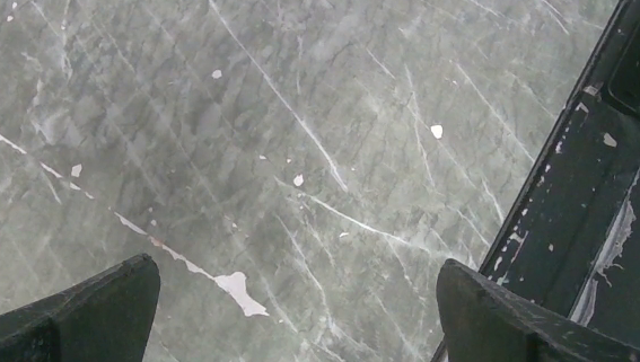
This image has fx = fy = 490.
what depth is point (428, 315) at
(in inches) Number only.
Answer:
12.1
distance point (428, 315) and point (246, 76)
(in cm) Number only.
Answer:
20.2
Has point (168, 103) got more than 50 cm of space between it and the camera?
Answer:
no
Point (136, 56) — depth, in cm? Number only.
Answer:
33.6
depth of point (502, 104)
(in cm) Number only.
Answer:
36.3
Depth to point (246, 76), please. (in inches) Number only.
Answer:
13.5
